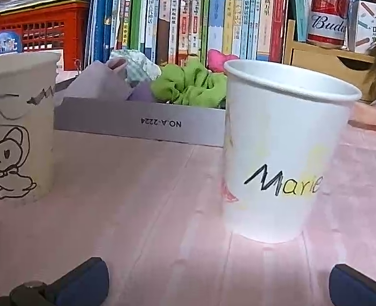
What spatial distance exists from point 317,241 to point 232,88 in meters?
0.099

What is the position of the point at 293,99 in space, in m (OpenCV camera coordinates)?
(0.046, -0.024, 0.147)

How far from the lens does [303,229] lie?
0.633 feet

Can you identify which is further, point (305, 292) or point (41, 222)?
point (41, 222)

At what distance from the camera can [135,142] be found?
30.8 centimetres

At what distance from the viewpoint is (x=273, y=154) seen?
0.535 feet

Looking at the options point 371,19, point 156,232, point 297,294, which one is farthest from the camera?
point 371,19

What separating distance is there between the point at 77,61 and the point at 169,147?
0.409 meters

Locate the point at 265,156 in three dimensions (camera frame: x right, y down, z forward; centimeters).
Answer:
(3.7, 0.1, 16.5)

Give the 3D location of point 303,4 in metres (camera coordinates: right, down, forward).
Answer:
(0.201, -0.270, 0.563)

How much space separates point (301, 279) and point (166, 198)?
0.330 feet

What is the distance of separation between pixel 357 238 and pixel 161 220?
0.119 meters

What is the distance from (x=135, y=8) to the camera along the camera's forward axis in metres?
0.606

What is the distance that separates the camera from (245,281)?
0.509 feet

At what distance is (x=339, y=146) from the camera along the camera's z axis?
1.093 feet

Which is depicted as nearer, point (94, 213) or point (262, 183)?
point (262, 183)

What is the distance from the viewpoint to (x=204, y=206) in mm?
215

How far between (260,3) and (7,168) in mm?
524

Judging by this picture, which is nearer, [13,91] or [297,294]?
[297,294]

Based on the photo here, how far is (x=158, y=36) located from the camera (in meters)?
0.622

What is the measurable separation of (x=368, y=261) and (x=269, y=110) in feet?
0.334

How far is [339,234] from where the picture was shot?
192mm

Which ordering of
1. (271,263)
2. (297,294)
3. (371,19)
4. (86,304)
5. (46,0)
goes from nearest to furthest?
(86,304) → (297,294) → (271,263) → (371,19) → (46,0)
